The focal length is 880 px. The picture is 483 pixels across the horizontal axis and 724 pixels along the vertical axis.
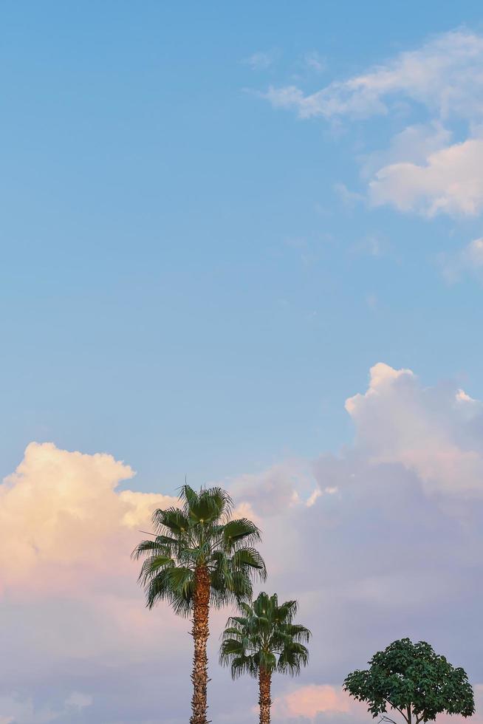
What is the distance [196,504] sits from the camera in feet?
140

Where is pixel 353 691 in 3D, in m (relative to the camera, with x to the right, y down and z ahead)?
(6.98, 20.59, 54.72)

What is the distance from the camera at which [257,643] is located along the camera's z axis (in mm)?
51219

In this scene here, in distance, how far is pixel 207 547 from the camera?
138 feet

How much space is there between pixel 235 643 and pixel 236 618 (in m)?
1.37

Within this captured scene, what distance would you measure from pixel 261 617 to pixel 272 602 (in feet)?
4.89

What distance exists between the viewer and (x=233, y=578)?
41.6m

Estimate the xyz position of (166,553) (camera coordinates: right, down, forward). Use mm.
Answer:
(-3648, 9327, 42656)

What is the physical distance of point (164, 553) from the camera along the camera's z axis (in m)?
42.7

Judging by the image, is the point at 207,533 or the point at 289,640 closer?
the point at 207,533

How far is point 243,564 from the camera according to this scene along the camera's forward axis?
4225cm

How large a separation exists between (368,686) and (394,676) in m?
2.04

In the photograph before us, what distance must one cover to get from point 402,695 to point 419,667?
1.95m

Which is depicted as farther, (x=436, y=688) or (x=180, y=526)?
(x=436, y=688)

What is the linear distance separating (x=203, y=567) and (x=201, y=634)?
10.0 feet

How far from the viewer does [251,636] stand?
168 feet

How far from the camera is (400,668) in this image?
5322 centimetres

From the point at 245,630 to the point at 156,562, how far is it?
39.5 feet

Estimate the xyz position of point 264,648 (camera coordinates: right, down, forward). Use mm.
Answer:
(1314, 16692, 51125)

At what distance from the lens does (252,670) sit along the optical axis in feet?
168

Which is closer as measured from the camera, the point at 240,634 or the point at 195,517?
the point at 195,517
